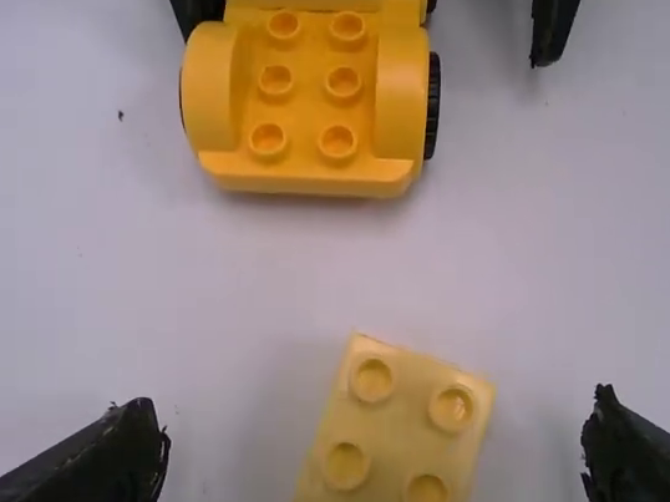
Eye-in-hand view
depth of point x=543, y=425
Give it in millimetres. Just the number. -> 109
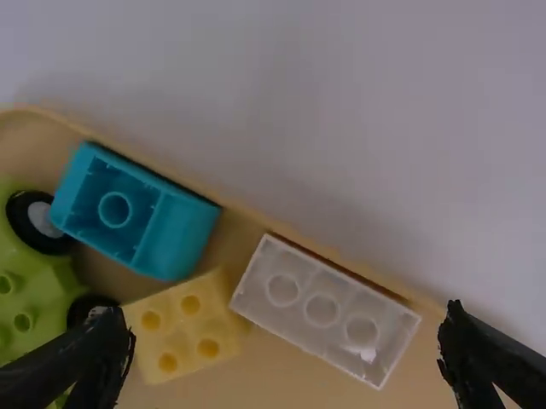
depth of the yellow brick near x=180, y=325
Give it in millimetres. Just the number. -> 120
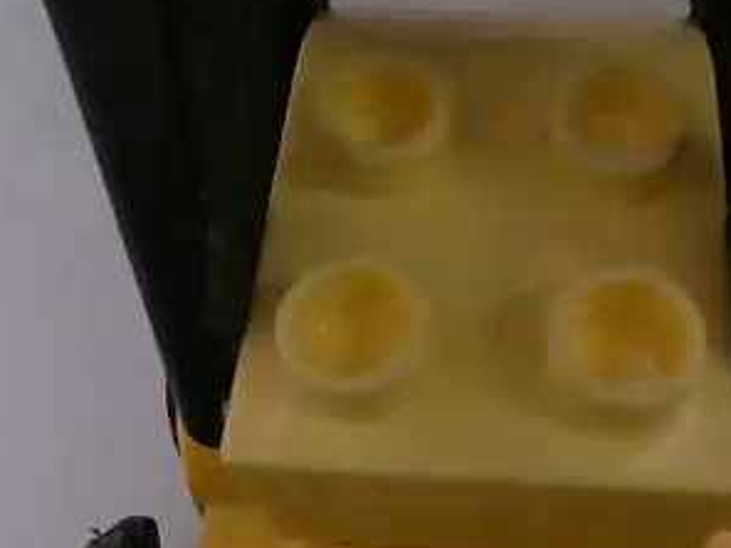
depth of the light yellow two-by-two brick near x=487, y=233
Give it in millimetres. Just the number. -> 68
